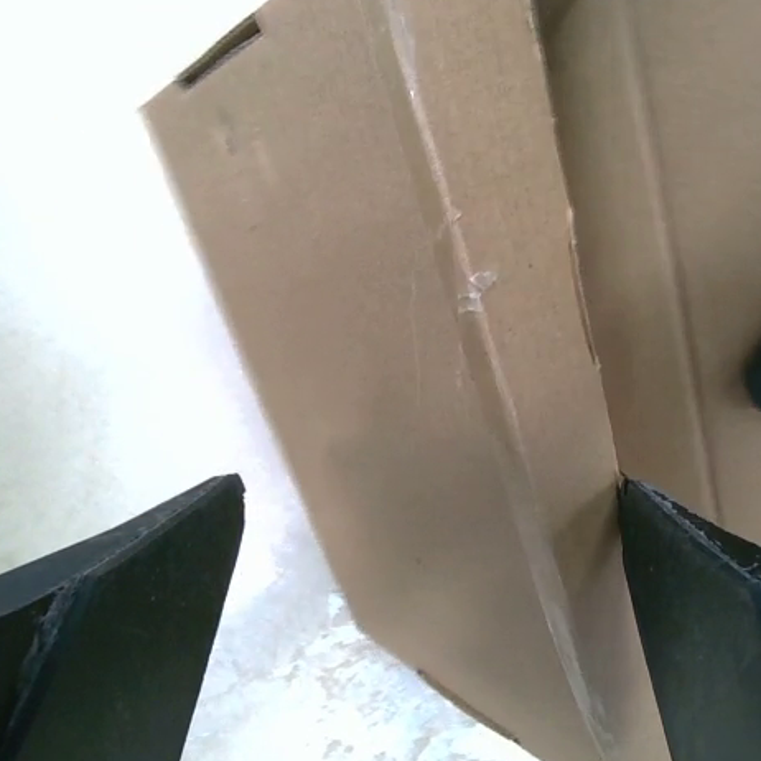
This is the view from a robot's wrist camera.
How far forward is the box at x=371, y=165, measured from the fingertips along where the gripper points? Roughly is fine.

About 1 inch along the axis.

